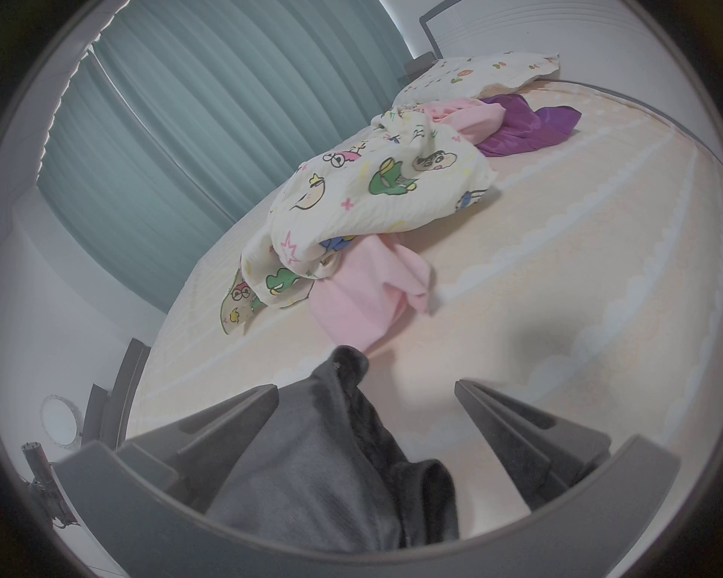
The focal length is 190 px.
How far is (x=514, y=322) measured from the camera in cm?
9.4

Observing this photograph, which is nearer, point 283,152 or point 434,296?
point 434,296

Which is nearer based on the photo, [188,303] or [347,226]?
[347,226]

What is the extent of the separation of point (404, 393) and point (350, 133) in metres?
1.491

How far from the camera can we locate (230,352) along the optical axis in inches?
8.84

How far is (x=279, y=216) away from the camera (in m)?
0.141

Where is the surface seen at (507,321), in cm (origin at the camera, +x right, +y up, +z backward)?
(8.5, -1.9, -9.6)

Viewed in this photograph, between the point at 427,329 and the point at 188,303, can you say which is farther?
the point at 188,303

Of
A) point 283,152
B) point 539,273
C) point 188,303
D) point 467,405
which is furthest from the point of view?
point 283,152

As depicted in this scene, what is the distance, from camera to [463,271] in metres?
0.130

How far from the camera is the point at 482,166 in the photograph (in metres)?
0.128

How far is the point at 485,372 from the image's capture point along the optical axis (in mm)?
89

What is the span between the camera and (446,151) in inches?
6.01

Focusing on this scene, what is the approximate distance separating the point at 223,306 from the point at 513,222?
30.7 cm

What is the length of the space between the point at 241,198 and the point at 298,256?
4.993 feet

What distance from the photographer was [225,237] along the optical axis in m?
0.937

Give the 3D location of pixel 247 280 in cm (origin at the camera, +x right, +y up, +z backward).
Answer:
(-11.1, 0.9, -17.6)

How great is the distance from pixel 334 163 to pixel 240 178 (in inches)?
55.65

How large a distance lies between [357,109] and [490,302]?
58.15 inches

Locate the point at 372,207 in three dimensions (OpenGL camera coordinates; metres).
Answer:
(0.008, 0.052, -0.119)

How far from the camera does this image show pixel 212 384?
207mm

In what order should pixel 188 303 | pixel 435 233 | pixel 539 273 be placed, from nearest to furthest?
pixel 539 273 < pixel 435 233 < pixel 188 303

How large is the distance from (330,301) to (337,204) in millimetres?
76
